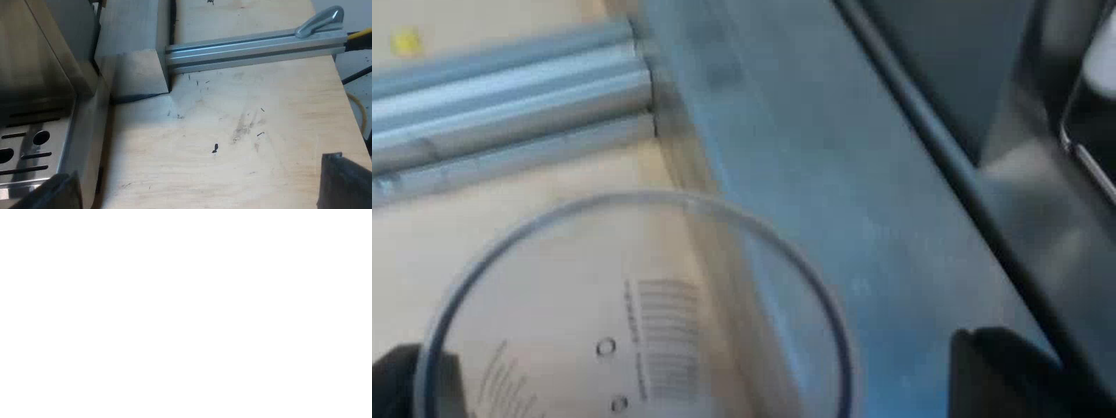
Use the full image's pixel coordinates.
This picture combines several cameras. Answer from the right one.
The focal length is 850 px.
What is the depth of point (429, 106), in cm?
24.5
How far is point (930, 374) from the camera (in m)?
0.168
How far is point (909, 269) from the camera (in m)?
0.182
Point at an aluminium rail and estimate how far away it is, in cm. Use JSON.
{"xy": [425, 123], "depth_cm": 24.1}
